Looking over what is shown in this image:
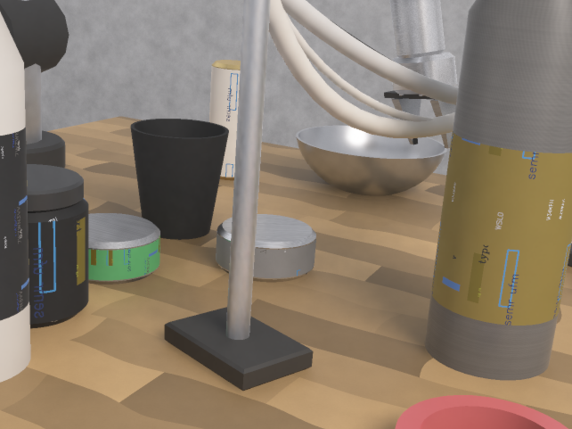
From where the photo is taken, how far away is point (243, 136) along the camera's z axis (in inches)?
20.68

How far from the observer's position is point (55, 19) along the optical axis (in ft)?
3.150

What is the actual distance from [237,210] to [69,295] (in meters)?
0.145

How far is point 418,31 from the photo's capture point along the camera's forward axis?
2.594ft

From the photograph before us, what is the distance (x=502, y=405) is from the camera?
48.4 centimetres

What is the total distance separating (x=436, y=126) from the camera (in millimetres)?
641

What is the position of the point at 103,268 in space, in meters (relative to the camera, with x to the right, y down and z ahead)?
(-0.141, 0.042, 0.670)

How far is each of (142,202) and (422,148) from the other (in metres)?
0.406

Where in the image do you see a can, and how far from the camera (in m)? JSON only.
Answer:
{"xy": [122, 248], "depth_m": 0.670}

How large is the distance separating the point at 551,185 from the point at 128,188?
0.537m

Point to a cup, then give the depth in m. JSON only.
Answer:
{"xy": [178, 173], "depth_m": 0.767}

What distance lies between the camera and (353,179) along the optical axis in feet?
3.136

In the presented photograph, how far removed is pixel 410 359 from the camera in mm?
587

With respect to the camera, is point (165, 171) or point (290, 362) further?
point (165, 171)

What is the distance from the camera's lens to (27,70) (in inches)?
36.98

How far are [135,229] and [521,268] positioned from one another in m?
0.317

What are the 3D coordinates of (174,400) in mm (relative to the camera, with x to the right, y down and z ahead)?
(-67, 111, 513)
